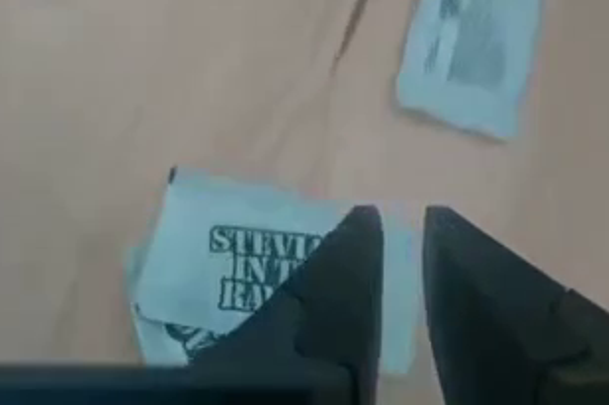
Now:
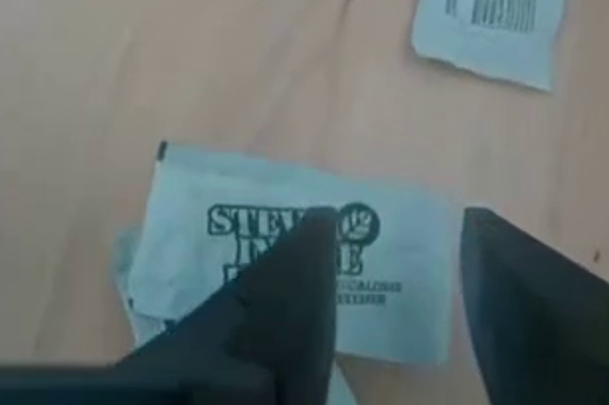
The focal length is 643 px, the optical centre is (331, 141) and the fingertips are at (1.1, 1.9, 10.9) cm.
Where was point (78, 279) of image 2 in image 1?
[90, 287]
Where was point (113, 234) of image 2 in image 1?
[122, 249]
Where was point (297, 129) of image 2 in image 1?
[291, 163]
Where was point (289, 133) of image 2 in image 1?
[283, 166]
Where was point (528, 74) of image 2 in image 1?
[496, 126]
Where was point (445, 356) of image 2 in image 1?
[408, 370]
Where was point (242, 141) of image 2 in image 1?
[241, 171]
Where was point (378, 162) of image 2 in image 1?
[361, 195]
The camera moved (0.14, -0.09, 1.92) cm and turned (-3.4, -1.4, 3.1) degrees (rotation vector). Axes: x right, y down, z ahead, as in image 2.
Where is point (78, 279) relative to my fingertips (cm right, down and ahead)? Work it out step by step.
In image 1: (90, 287)
Lens distortion: small
With the camera's turn undone = (90, 287) rotated by (3.4, 1.4, -3.1) degrees = (118, 258)
Shift in x = 118 − 78 = 40 px
Pixels from centre = 118 − 331 = -213 px
Depth = (focal length × move right − pixels from centre × move ahead) ÷ shift = (643 × 0.14 − (-213) × 1.92) ÷ 40 = (90.02 − (-408.96)) ÷ 40 = 498.98 ÷ 40 = 12.5 cm
Right of the camera = (x − centre x) × depth ÷ focal length = (78 − 331) × 12.5 ÷ 643 = -4.9 cm
Down from the camera = (y − centre y) × depth ÷ focal length = (279 − 141) × 12.5 ÷ 643 = 2.7 cm
From the fingertips = (right, down, depth) − fingertips = (-4.9, 2.7, 12.5) − (1.1, 1.9, 10.9) = (-6.0, 0.8, 1.6) cm
Between the fingers? no
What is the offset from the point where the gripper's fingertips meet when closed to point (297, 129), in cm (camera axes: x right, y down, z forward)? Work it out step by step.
In image 1: (291, 163)
Lens distortion: small
With the camera's turn undone = (291, 163) rotated by (3.4, 1.4, -3.1) degrees = (307, 127)
Shift in x = 307 − 297 = 10 px
Pixels from centre = 307 − 331 = -24 px
Depth = (focal length × move right − pixels from centre × move ahead) ÷ shift = (643 × 0.14 − (-24) × 1.92) ÷ 10 = (90.02 − (-46.08)) ÷ 10 = 136.1 ÷ 10 = 13.6 cm
Right of the camera = (x − centre x) × depth ÷ focal length = (297 − 331) × 13.6 ÷ 643 = -0.7 cm
Down from the camera = (y − centre y) × depth ÷ focal length = (129 − 141) × 13.6 ÷ 643 = -0.3 cm
From the fingertips = (right, down, depth) − fingertips = (-0.7, -0.3, 13.6) − (1.1, 1.9, 10.9) = (-1.8, -2.2, 2.7) cm
Between the fingers? no
